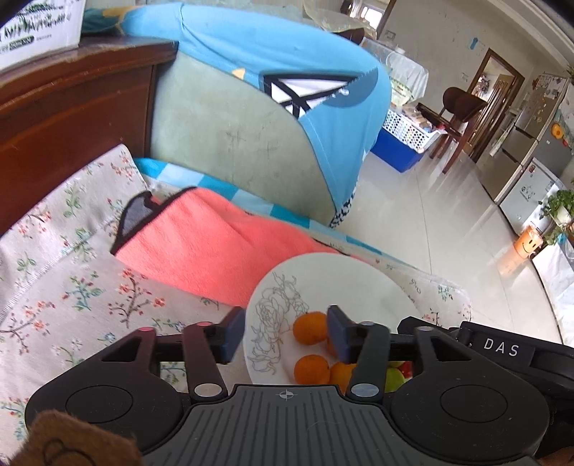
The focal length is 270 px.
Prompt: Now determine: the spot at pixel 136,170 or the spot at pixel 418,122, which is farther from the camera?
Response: The spot at pixel 418,122.

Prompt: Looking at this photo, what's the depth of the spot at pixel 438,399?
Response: 2.0 inches.

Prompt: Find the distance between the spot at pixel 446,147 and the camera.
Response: 88.0 inches.

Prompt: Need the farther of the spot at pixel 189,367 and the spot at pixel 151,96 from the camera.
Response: The spot at pixel 151,96.

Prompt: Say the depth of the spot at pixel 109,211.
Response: 10.3 inches.

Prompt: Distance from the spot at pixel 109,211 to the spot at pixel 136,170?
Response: 2.8 inches.

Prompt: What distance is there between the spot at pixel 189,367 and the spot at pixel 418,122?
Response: 68.1 inches.

